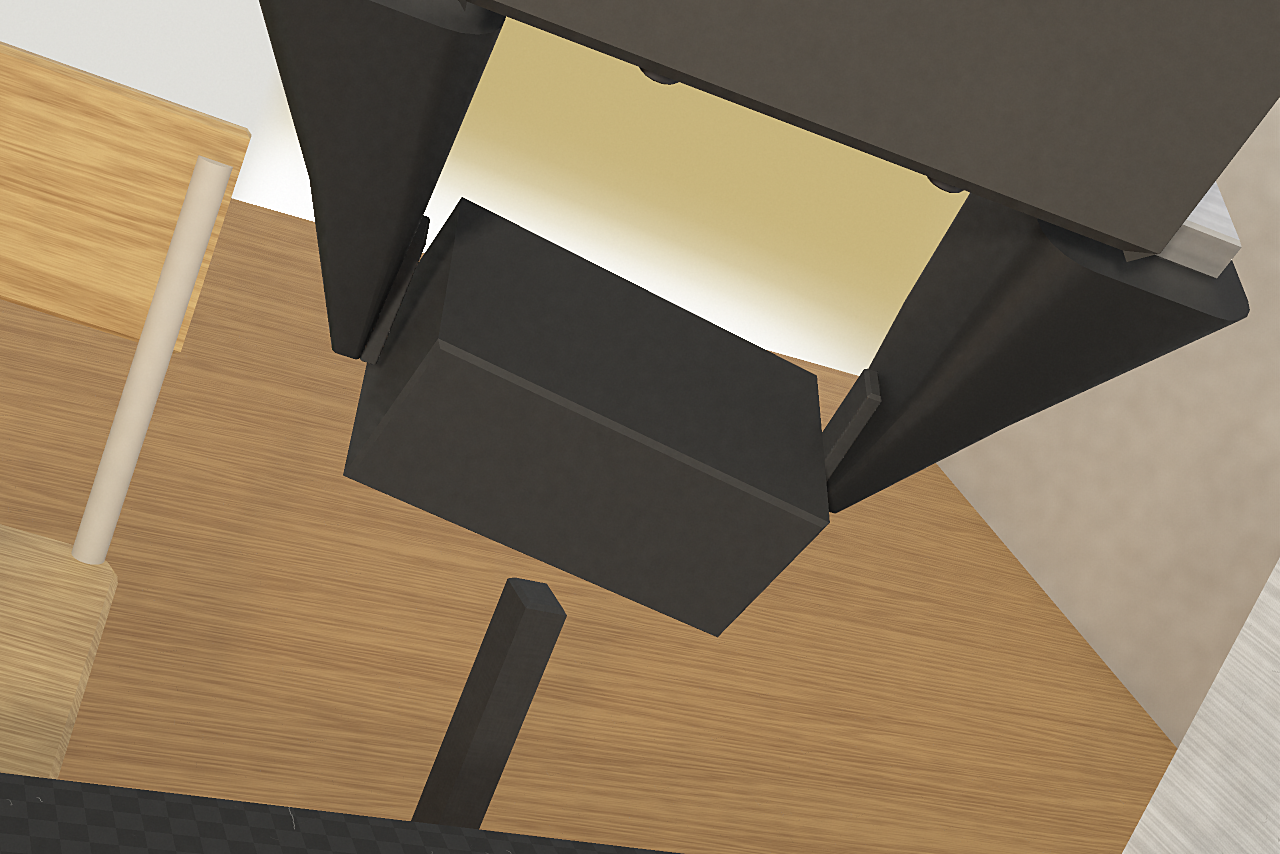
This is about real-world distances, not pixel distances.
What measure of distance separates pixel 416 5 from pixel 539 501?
0.233ft

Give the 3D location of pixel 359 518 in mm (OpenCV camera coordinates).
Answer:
(-484, 158, 3019)

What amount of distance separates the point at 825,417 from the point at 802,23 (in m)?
4.873

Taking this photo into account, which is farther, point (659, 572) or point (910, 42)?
point (659, 572)

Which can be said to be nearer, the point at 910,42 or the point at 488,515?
the point at 910,42

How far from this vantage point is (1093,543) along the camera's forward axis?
4075mm

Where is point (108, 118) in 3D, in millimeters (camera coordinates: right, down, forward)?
(-414, -240, 1364)

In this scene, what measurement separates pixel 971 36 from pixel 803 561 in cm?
358.2

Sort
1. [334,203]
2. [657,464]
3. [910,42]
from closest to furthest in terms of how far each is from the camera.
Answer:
[910,42] → [334,203] → [657,464]

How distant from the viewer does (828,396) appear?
5.286 m

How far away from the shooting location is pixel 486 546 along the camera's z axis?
312.2 cm

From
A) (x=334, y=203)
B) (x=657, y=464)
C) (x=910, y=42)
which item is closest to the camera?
(x=910, y=42)

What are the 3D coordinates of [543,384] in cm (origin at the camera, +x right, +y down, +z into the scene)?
(-1.2, -0.5, 21.6)

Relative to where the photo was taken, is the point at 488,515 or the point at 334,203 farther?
the point at 488,515

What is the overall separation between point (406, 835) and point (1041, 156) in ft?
2.312

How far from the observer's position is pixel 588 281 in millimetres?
237

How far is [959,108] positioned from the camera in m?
0.179

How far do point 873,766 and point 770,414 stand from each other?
2.719 m

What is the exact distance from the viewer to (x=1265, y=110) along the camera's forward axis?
0.179 m

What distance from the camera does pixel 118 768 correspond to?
2.046m

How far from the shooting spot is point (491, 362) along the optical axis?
214mm

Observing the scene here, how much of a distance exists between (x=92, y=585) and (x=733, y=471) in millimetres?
1305

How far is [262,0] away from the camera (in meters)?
0.184
